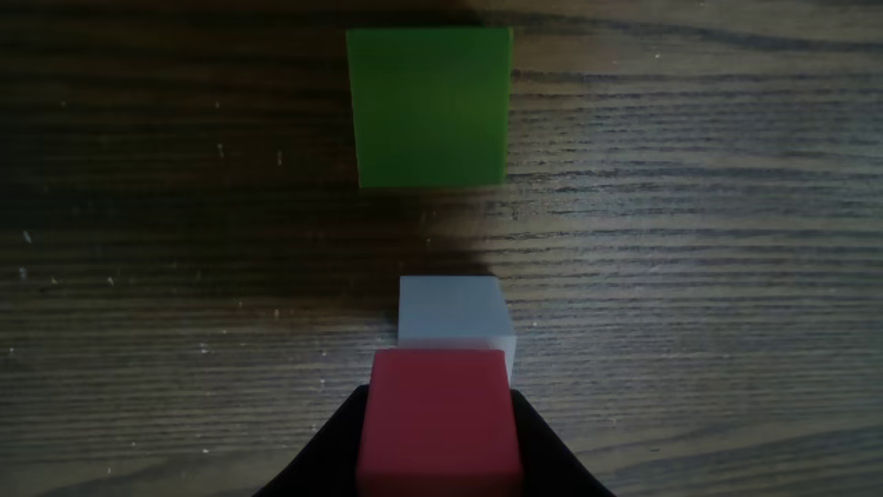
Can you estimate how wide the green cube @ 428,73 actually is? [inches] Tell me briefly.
1 inch wide.

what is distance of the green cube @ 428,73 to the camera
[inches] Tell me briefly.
3 inches.

